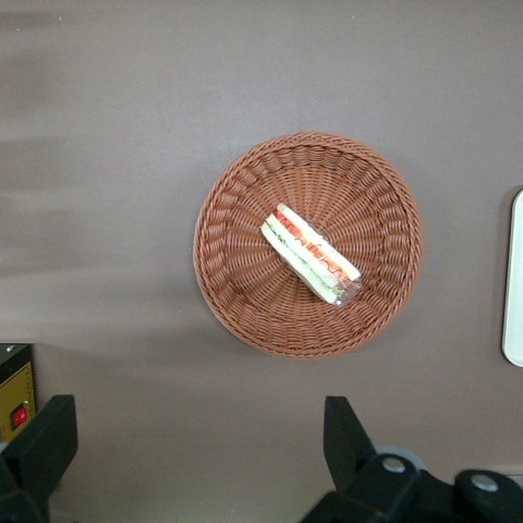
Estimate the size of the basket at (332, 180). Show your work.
True size ≈ 29.3 cm
Edge pixels: (257, 348), (359, 143)
Apparent size = sqrt((359 - 257)^2 + (348 - 143)^2) = 229 px
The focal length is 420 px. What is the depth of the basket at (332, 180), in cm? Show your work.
Distance from the camera = focal length * true size / apparent size = 420 * 29.3 / 229 = 53.7 cm
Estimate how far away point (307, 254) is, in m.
0.51
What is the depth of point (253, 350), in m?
0.62
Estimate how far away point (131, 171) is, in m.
0.58
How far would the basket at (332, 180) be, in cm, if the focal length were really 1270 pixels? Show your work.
Distance from the camera = focal length * true size / apparent size = 1270 * 29.3 / 229 = 162.5 cm
